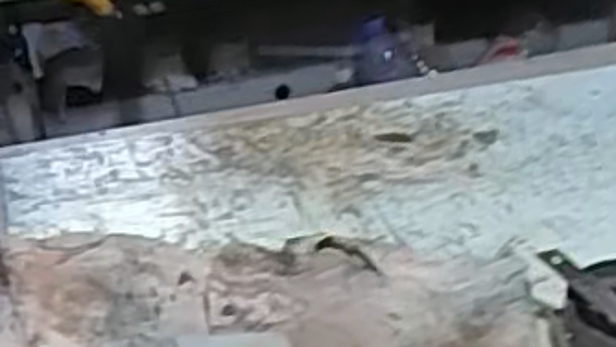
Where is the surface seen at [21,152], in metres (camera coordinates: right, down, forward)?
(-0.264, -0.020, 0.930)

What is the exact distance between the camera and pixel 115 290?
689 mm

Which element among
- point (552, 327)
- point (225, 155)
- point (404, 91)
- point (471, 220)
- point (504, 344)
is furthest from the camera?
point (404, 91)

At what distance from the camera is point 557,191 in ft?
2.776

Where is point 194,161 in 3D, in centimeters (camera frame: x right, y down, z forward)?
(-9.8, -1.1, 89.3)

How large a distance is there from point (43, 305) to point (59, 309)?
13 mm

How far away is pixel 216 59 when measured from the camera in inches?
81.50

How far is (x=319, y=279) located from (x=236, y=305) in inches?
2.28

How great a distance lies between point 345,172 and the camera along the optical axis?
0.877 m

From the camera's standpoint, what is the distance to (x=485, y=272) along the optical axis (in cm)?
70.7

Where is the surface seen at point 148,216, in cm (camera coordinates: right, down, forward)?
(-12.8, 3.5, 82.4)

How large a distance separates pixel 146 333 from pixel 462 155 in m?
0.340

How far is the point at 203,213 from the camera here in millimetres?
821

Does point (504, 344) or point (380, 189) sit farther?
point (380, 189)

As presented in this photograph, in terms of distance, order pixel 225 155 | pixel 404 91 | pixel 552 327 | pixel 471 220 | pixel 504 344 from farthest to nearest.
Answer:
pixel 404 91
pixel 225 155
pixel 471 220
pixel 552 327
pixel 504 344

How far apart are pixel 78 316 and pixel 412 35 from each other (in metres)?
1.329

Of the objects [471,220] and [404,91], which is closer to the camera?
[471,220]

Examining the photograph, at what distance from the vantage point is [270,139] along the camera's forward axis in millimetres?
927

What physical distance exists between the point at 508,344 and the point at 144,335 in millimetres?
228

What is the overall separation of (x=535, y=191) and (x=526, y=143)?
0.074m

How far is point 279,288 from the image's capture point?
68.5 cm

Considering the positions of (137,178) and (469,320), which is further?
(137,178)

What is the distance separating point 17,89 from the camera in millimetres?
1940
